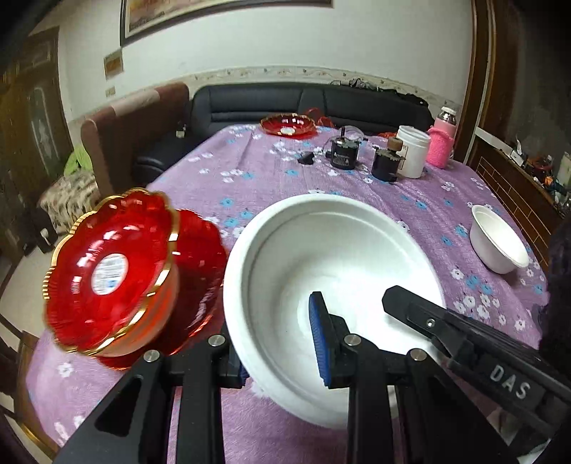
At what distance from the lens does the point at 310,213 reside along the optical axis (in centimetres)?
13.5

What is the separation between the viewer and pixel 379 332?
12.8 cm

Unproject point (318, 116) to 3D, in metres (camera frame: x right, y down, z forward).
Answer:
(0.154, -0.569, 0.887)

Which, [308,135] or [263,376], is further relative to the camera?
[308,135]

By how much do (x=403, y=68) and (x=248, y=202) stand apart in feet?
5.71

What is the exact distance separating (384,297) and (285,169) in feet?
1.18

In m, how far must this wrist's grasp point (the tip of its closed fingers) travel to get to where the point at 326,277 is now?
0.04

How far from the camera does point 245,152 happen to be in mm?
485

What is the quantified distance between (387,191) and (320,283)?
314 millimetres

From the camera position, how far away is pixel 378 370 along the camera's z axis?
60 mm

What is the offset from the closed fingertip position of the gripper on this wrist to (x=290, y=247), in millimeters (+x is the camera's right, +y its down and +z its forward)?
(3, -31, 2)

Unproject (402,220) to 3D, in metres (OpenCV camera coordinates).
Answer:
(0.187, -0.032, 0.316)

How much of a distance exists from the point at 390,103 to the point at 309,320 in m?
1.60

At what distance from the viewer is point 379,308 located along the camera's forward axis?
137mm

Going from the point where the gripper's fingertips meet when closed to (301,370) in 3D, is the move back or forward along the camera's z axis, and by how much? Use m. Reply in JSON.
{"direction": "back", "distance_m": 0.032}

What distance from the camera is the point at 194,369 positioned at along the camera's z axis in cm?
6.1

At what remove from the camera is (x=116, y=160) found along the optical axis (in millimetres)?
929

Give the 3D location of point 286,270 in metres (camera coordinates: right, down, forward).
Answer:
(0.001, 0.018, 0.132)

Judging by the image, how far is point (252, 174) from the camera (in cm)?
41.0

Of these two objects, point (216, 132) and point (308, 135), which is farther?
point (216, 132)

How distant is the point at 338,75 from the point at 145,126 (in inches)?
54.98

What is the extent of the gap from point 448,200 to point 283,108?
1.24 m

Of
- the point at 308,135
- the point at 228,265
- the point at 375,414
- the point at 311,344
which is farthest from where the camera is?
the point at 308,135

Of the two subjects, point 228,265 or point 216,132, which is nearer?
point 228,265

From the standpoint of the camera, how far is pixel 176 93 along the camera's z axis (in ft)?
4.08

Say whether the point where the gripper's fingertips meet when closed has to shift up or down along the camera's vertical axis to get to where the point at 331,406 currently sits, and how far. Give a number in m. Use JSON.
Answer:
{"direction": "down", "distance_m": 0.031}

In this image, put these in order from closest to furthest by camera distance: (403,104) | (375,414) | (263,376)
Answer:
(375,414) < (263,376) < (403,104)
